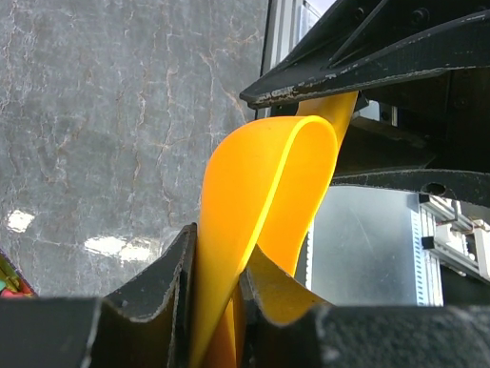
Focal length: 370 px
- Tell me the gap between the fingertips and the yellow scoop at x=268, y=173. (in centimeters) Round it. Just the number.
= 4
